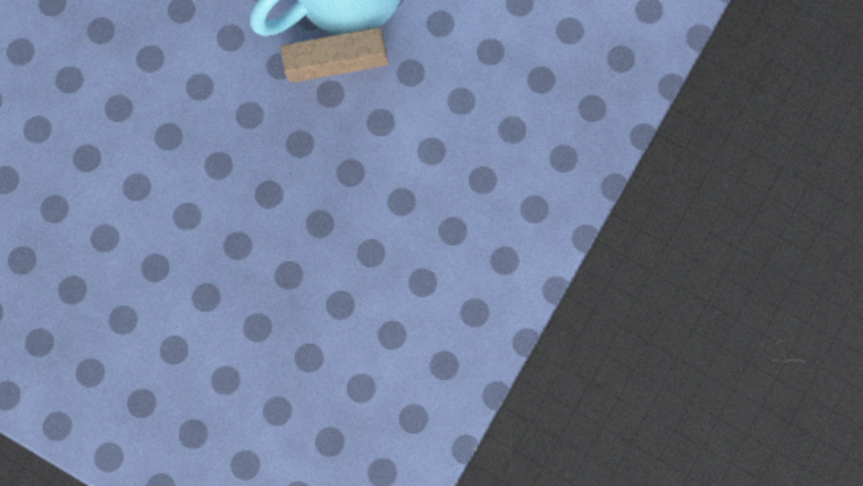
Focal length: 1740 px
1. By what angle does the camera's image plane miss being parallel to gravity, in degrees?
About 82°.
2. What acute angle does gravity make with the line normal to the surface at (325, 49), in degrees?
About 0°.
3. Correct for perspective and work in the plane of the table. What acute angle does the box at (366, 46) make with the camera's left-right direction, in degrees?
About 10°.
